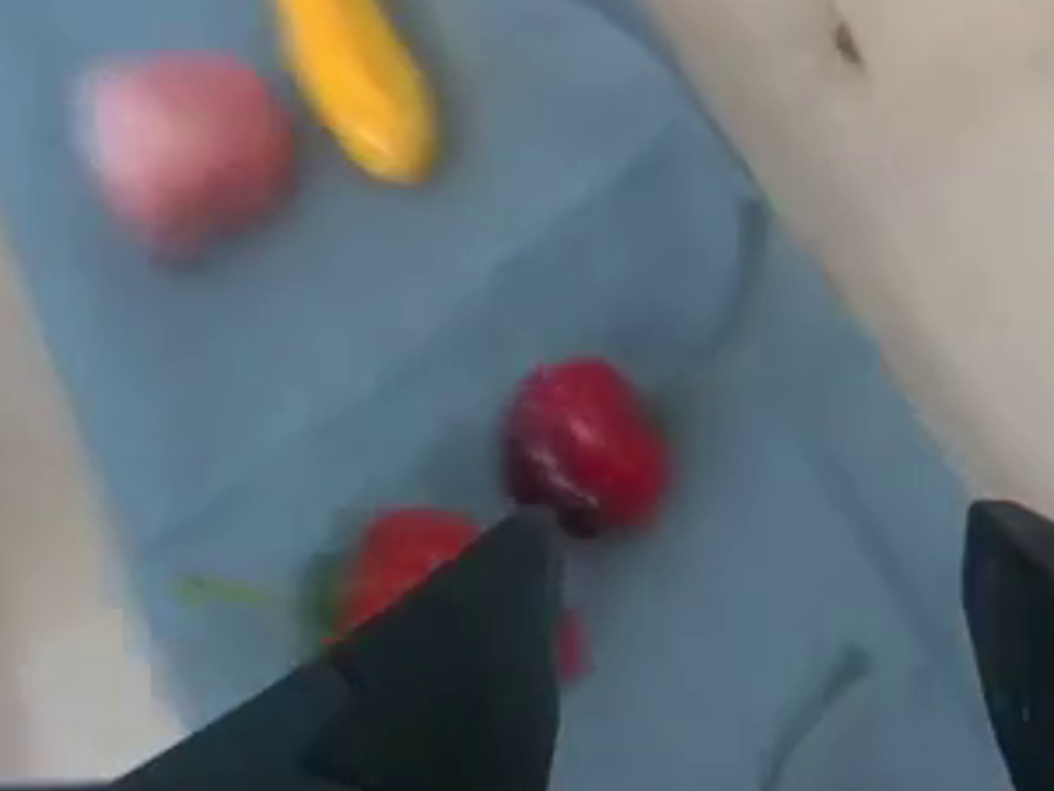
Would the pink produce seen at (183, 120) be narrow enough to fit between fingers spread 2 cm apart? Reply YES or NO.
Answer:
NO
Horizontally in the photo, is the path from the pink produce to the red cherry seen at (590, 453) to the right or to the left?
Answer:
right
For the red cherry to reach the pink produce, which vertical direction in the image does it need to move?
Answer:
up
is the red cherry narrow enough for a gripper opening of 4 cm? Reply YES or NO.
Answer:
YES
